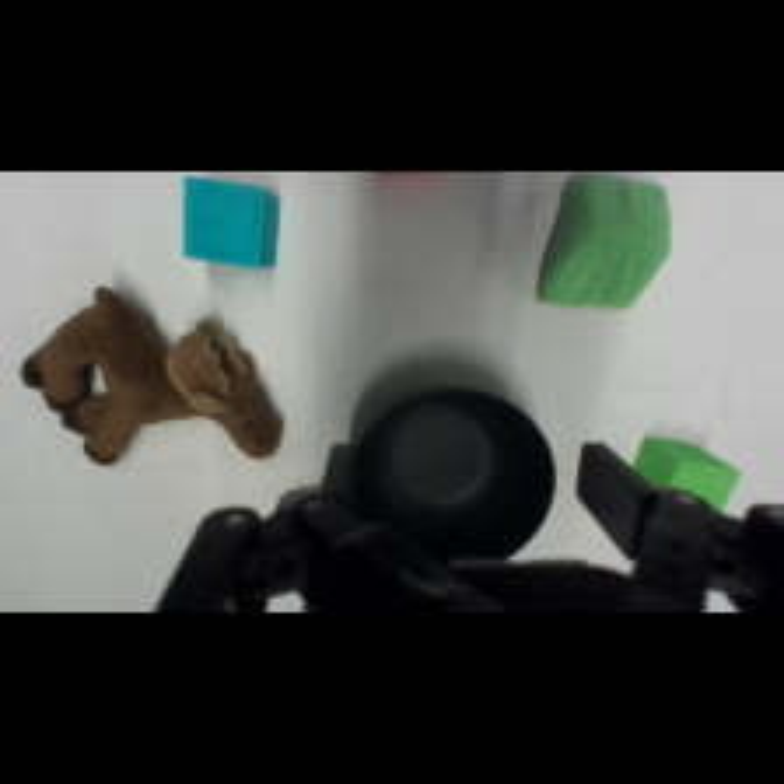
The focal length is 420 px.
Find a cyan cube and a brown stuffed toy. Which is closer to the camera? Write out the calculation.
Cyan cube: at (225, 222), depth ≈ 30.4 cm
Brown stuffed toy: at (204, 372), depth ≈ 33.6 cm
Compare the depths: 30.4 < 33.6
Answer: cyan cube
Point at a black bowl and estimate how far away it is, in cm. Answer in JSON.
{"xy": [460, 474], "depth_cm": 41.4}
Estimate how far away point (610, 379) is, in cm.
39.4
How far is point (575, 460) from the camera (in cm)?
41.8
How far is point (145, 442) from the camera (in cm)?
40.7
